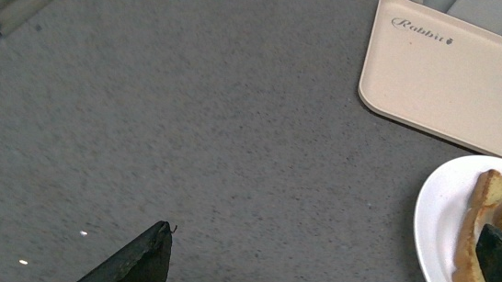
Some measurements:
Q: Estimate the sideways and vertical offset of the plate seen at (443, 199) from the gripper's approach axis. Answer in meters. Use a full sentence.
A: The sideways and vertical offset from the gripper's axis to the plate seen at (443, 199) is 0.146 m right and 0.136 m down.
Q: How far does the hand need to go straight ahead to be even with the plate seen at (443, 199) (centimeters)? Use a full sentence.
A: Ignoring sideways offset, the plate seen at (443, 199) is ahead of the fingertips along the gripper's axis by 21.8 cm.
